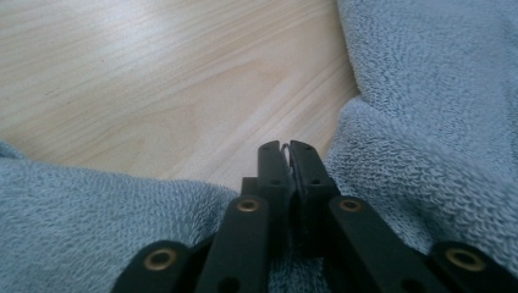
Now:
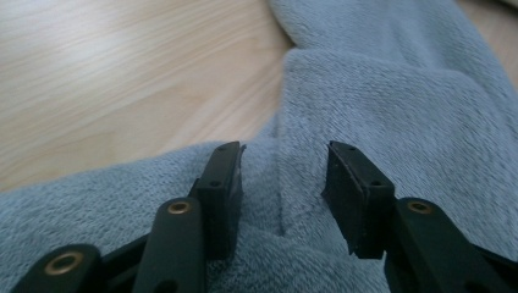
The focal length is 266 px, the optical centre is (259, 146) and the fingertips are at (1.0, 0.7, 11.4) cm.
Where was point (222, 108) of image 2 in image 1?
[301, 86]
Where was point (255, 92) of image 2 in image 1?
[332, 73]
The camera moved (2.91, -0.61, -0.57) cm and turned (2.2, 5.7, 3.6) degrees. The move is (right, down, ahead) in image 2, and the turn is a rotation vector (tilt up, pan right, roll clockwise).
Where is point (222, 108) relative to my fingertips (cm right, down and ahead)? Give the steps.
Match in image 1: (301, 86)
Lens distortion: small
With the camera's turn undone = (301, 86) rotated by (-2.2, -5.7, -3.6) degrees = (271, 96)
Disparity in x = 271 - 222 = 49 px
Pixels from centre = 271 - 259 = 12 px
Depth = (focal length * move right - pixels from centre * move ahead) / disparity = (266 * 2.91 - 12 * (-0.57)) / 49 = (774.06 - (-6.84)) / 49 = 780.9 / 49 = 15.9 cm
Right of the camera = (x - centre x) * depth / focal length = (222 - 259) * 15.9 / 266 = -2.2 cm
Down from the camera = (y - centre y) * depth / focal length = (108 - 146) * 15.9 / 266 = -2.3 cm
From the fingertips = (right, down, depth) - fingertips = (-2.2, -2.3, 15.9) - (1.0, 0.7, 11.4) = (-3.2, -3.0, 4.5) cm
Between the fingers? no
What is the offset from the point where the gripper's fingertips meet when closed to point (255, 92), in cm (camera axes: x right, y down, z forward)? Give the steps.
Match in image 1: (332, 73)
Lens distortion: small
With the camera's turn undone = (332, 73) rotated by (-2.2, -5.7, -3.6) degrees = (299, 82)
Disparity in x = 299 - 255 = 44 px
Pixels from centre = 299 - 259 = 40 px
Depth = (focal length * move right - pixels from centre * move ahead) / disparity = (266 * 2.91 - 40 * (-0.57)) / 44 = (774.06 - (-22.8)) / 44 = 796.86 / 44 = 18.1 cm
Right of the camera = (x - centre x) * depth / focal length = (255 - 259) * 18.1 / 266 = -0.3 cm
Down from the camera = (y - centre y) * depth / focal length = (92 - 146) * 18.1 / 266 = -3.7 cm
From the fingertips = (right, down, depth) - fingertips = (-0.3, -3.7, 18.1) - (1.0, 0.7, 11.4) = (-1.3, -4.4, 6.7) cm
Between the fingers? no
